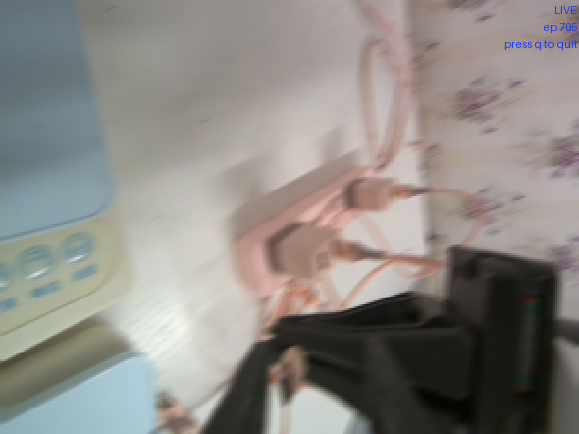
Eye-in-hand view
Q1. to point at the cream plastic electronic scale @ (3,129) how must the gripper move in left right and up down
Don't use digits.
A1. left by twelve centimetres, up by five centimetres

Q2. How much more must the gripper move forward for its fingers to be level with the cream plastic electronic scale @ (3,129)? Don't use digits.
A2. five centimetres

